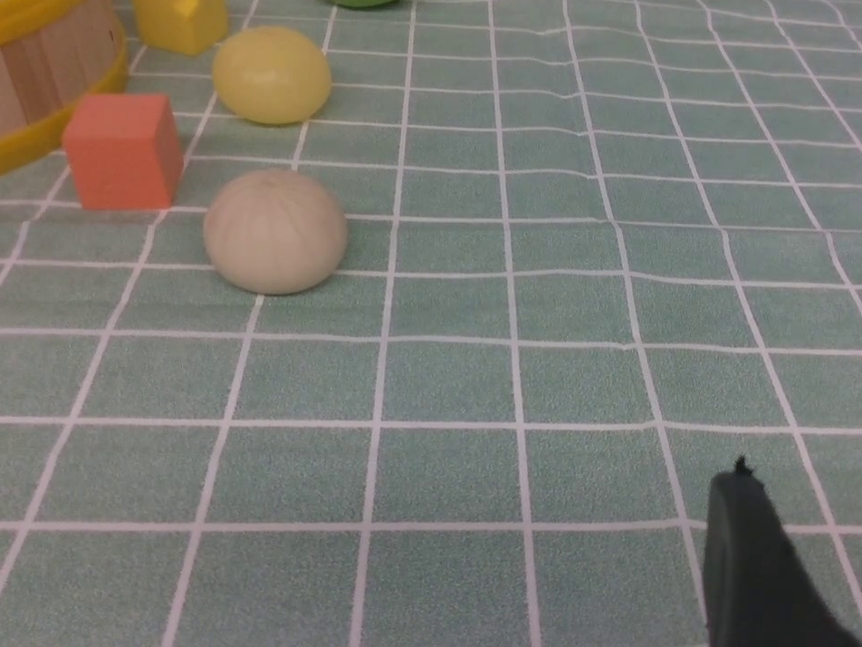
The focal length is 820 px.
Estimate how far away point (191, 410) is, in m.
0.273
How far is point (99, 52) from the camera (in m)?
0.396
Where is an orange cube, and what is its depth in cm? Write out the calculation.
Pixel: (119, 138)
Edges: (65, 151), (182, 151)
Apparent size = 182 − 65 = 117 px
Physical size ≈ 4.7 cm
Distance from the camera = focal length × physical size / apparent size = 820 × 4.7 / 117 = 32.9 cm
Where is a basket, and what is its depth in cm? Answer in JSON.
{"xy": [11, 52], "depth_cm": 34.4}
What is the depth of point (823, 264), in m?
0.352
